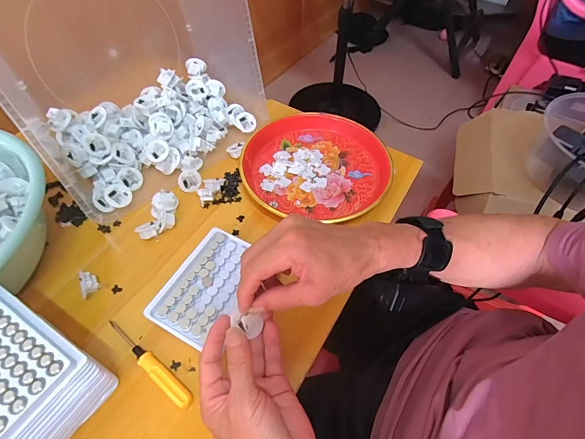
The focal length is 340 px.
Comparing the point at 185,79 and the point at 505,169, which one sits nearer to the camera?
the point at 185,79

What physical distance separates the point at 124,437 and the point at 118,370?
62mm

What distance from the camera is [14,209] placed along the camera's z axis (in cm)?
39.9

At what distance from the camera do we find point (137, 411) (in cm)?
33.6

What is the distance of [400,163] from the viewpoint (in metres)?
0.533

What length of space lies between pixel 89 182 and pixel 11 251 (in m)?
0.135

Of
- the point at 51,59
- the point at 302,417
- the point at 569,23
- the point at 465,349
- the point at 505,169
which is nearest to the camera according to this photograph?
the point at 302,417

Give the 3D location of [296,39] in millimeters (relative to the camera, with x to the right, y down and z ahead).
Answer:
(18, -779, 1473)

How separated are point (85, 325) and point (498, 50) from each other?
1.653 meters

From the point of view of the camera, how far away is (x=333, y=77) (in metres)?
1.367

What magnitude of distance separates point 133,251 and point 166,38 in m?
0.314

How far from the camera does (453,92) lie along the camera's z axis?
135.7cm

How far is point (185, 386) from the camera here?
347 mm

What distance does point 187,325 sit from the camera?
0.365 m

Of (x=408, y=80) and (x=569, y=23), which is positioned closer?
(x=569, y=23)

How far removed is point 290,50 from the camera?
1.498m

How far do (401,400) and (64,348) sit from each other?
33.5 cm

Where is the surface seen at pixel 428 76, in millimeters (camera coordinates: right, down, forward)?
(580, -605, 1426)

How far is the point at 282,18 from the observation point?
4.352ft

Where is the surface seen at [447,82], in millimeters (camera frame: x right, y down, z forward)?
(653, -577, 1411)

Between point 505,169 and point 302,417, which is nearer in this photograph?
point 302,417

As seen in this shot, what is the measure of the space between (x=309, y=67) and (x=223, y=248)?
1.201 metres

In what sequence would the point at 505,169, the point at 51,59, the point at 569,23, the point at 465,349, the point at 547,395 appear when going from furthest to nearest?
the point at 569,23 → the point at 505,169 → the point at 51,59 → the point at 465,349 → the point at 547,395
